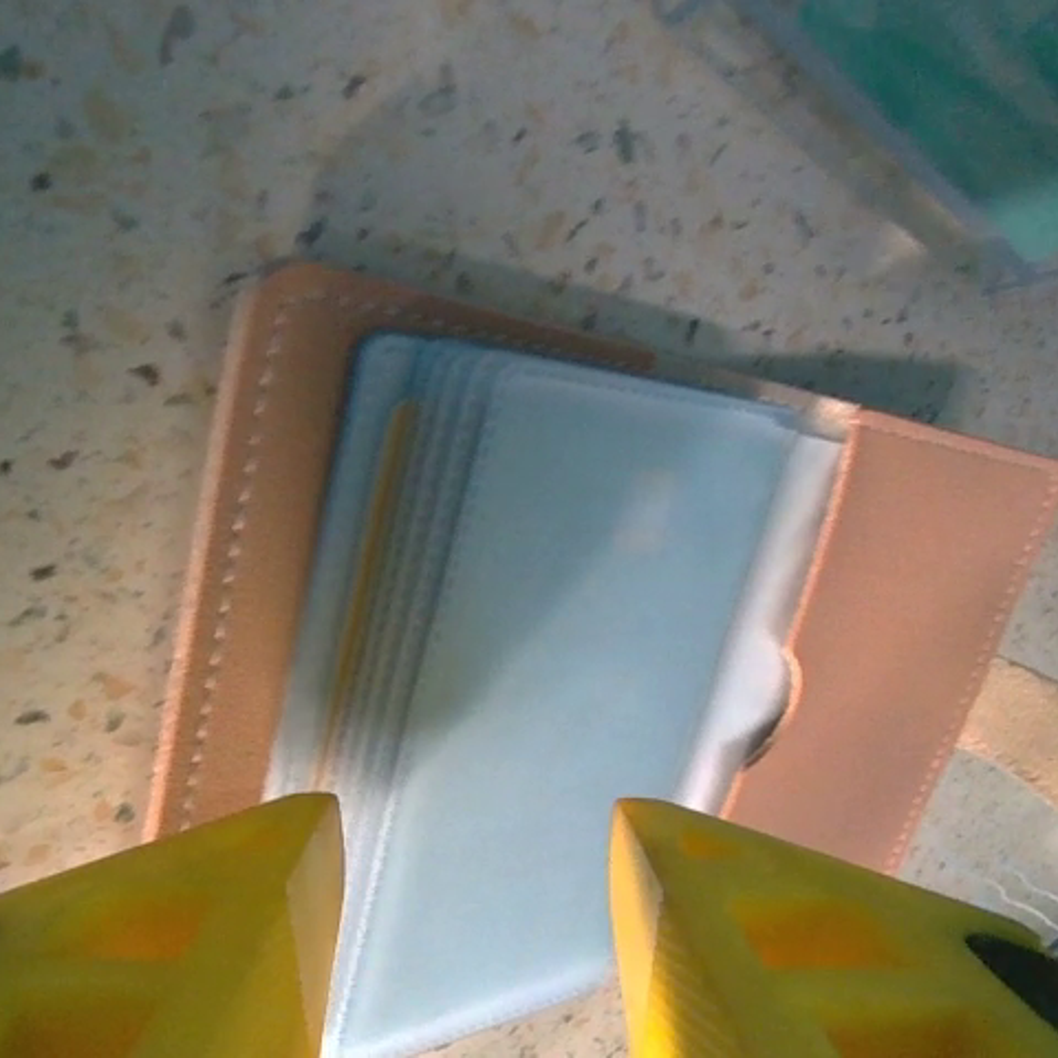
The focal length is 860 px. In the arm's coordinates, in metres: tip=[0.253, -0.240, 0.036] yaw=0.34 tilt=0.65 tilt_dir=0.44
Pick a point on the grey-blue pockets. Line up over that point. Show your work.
Grey-blue pockets: at (574, 728)
Where the gripper would land: (414, 784)
Offset right in the image: about 0.025 m
Offset up in the image: about -0.001 m
Image right, in the arm's axes = (cos(yaw), sin(yaw)) = (cos(0.34), sin(0.34)) = (0.943, 0.333)
Image up, in the arm's axes = (-sin(yaw), cos(yaw)) = (-0.333, 0.943)
Move = offset right * image right + offset up * image up = 0.025 * (0.943, 0.333) + (-0.001) * (-0.333, 0.943) = (0.024, 0.007) m
Target = tip + move = (0.253, -0.240) + (0.024, 0.007) = (0.277, -0.233) m
Length of the move = sqrt(0.024^2 + 0.007^2) = 0.025 m
Lined up to begin with (within 0.02 m)? 0.025 >= 0.02, so no
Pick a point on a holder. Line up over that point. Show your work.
Holder: at (904, 640)
Where the gripper would land: (414, 784)
Offset right in the image: about 0.102 m
Offset up in the image: about -0.013 m, after correcting for the viewing angle (in raw pixels, the point is above the landing spot)
Image right, in the arm's axes = (cos(yaw), sin(yaw)) = (cos(0.34), sin(0.34)) = (0.943, 0.333)
Image up, in the arm's axes = (-sin(yaw), cos(yaw)) = (-0.333, 0.943)
Move = offset right * image right + offset up * image up = 0.102 * (0.943, 0.333) + (-0.013) * (-0.333, 0.943) = (0.101, 0.022) m
Target = tip + move = (0.253, -0.240) + (0.101, 0.022) = (0.354, -0.218) m
Length of the move = sqrt(0.101^2 + 0.022^2) = 0.103 m
Lined up to begin with (within 0.02 m)? 0.103 >= 0.02, so no
